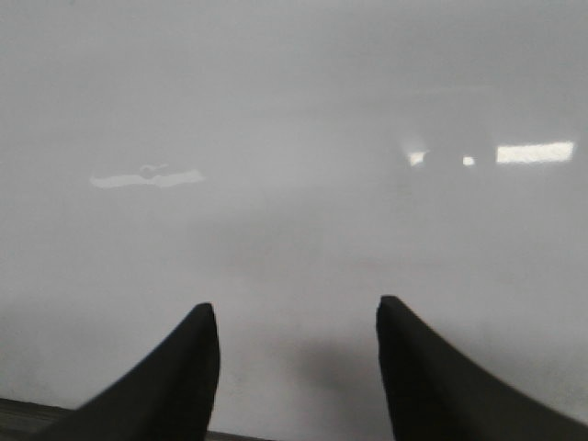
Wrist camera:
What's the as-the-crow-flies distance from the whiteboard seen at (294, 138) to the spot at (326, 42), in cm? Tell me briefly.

About 3.7 cm.

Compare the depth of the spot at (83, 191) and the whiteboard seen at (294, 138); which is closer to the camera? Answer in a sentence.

The whiteboard seen at (294, 138) is closer to the camera.

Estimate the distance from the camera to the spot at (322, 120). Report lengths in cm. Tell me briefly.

Roughly 17.4 cm from the viewpoint.

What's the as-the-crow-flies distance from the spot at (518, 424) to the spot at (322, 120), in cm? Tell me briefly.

13.0 cm

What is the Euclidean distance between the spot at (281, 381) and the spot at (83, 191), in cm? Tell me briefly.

Looks like 13.3 cm.

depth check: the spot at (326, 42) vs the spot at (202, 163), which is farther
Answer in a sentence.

The spot at (202, 163) is further.

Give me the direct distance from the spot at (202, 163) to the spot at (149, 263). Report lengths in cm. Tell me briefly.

About 5.9 cm.

